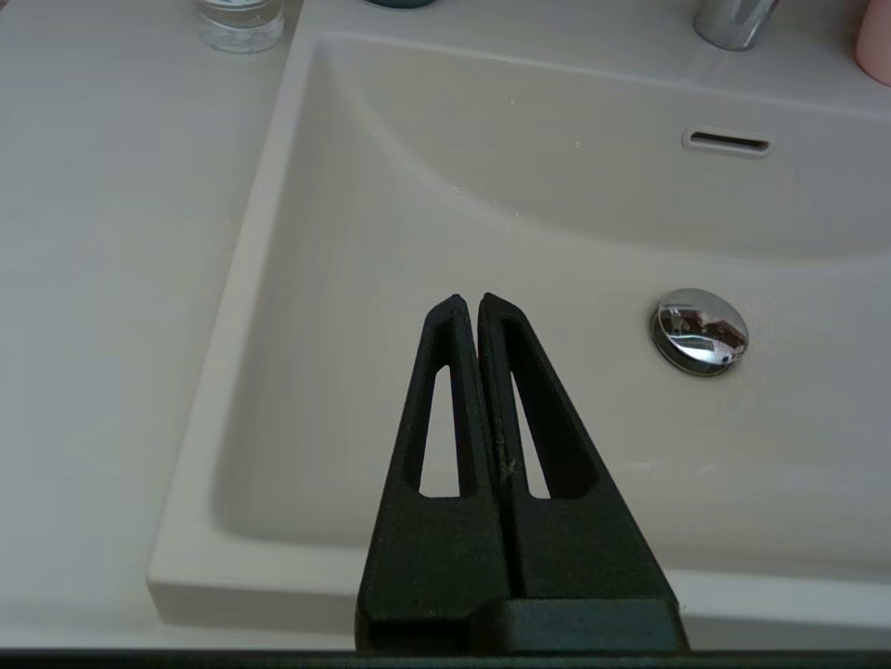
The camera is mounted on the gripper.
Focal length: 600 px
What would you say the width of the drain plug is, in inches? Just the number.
2.7
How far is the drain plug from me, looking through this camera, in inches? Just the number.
17.2
